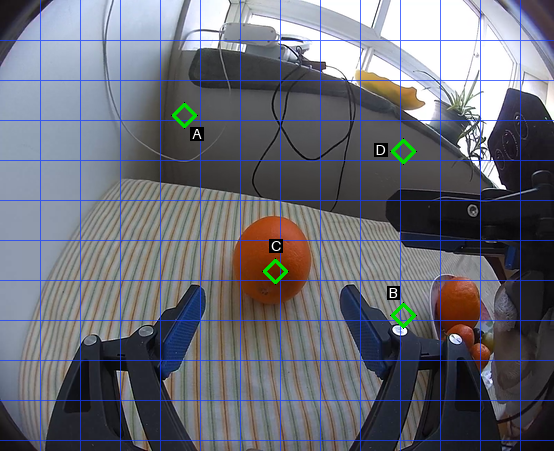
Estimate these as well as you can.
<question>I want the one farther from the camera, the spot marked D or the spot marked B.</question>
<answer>The spot marked D.</answer>
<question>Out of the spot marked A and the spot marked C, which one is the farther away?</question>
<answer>The spot marked A.</answer>
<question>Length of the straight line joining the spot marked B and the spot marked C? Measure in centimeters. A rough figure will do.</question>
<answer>17 cm.</answer>
